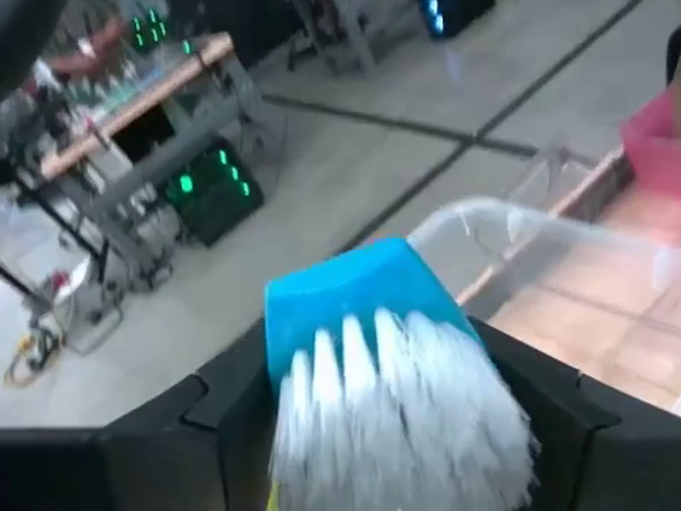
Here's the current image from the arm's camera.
Prompt: What distance separates the surface at column 606, row 314 from the camera?
A: 0.21 m
B: 0.37 m
Response: B

Prompt: If I'm looking through this camera, how far away is the surface at column 231, row 291?
A: 1.35 m
B: 2.30 m
Response: B

Prompt: is the surface at column 61, row 259 behind the surface at column 60, row 142 depth-wise
A: Yes
B: No
Response: A

Prompt: Could you figure out which of the surface at column 112, row 124 and the surface at column 107, row 257 is farther away?
A: the surface at column 112, row 124
B: the surface at column 107, row 257
Response: B

Prompt: Please compute the straight-line distance between the surface at column 61, row 259 and the surface at column 107, row 257.
A: 0.49 m
B: 0.29 m
C: 0.17 m
D: 0.84 m
Response: A

